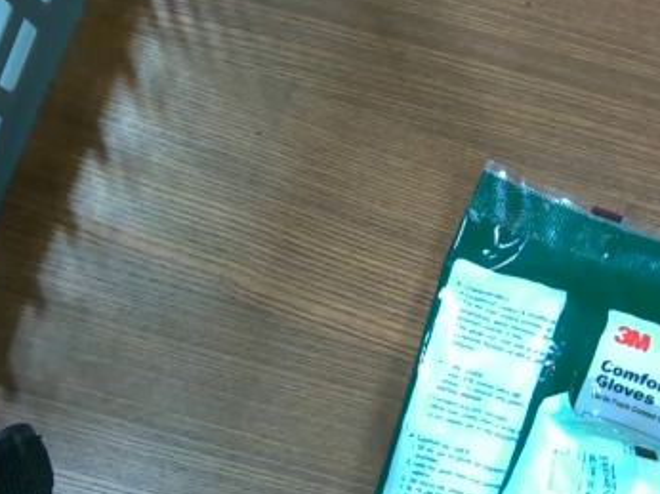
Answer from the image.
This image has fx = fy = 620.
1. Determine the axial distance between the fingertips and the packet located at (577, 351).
About 15 cm, forward only.
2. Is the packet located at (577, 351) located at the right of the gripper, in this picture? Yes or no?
Yes
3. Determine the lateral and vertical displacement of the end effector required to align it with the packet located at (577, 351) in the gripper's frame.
Go 9 cm to the right and 9 cm down.
